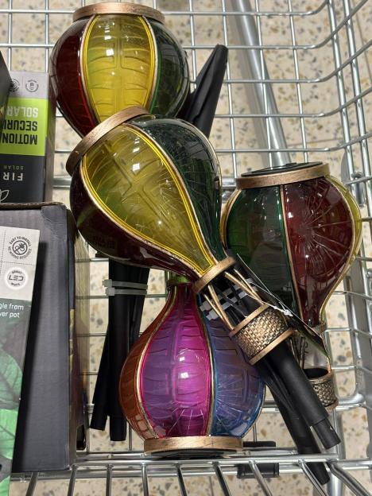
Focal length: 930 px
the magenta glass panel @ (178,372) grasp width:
5.7 centimetres
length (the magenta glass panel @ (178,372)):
12.5 centimetres
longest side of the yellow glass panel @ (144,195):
13.9 centimetres
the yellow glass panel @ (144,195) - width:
6.4 centimetres
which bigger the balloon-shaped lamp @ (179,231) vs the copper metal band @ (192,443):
The balloon-shaped lamp
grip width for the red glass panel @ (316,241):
5.5 centimetres
